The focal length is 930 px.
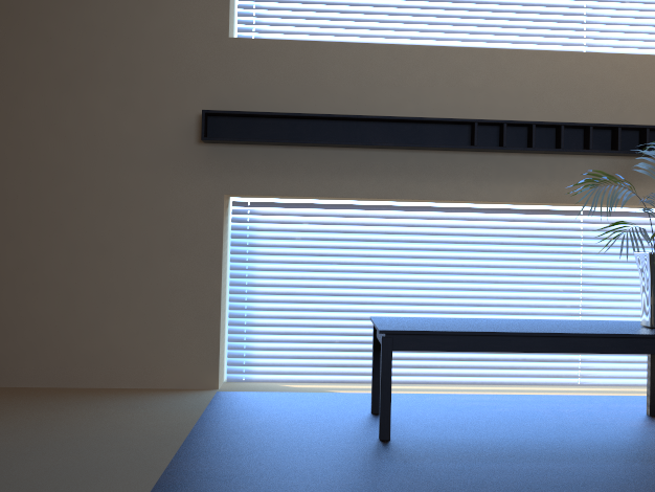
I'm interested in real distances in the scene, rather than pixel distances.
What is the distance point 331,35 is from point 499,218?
6.30ft

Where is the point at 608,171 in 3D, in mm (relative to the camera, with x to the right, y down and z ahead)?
(2093, -557, 6771)

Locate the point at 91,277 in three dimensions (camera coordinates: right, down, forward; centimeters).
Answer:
(-167, 22, 675)

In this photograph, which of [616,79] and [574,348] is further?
[616,79]

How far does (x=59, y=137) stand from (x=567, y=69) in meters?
3.73

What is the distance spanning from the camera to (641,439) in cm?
519

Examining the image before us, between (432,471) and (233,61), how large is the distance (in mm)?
3544

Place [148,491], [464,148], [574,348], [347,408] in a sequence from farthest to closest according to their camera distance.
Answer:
[464,148] → [347,408] → [574,348] → [148,491]

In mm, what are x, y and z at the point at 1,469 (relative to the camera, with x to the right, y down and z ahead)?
(-1488, 1021, 4418)

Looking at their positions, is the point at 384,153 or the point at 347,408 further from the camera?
the point at 384,153

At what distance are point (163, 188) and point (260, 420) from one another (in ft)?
6.50

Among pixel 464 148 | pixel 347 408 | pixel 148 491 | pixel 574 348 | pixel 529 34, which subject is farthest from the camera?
pixel 529 34

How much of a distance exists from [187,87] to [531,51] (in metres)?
2.53

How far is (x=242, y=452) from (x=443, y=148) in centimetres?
280

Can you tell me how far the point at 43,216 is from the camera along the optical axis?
265 inches

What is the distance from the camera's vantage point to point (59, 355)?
6.75 m

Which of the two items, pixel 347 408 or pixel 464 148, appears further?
pixel 464 148

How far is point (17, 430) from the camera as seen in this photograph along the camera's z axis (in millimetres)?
5276

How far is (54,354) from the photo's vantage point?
6.75 m

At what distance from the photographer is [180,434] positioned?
5.20m

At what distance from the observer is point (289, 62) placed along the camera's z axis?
22.1 ft

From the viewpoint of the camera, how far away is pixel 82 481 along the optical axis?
4.22m

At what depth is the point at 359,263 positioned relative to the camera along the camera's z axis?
711 cm
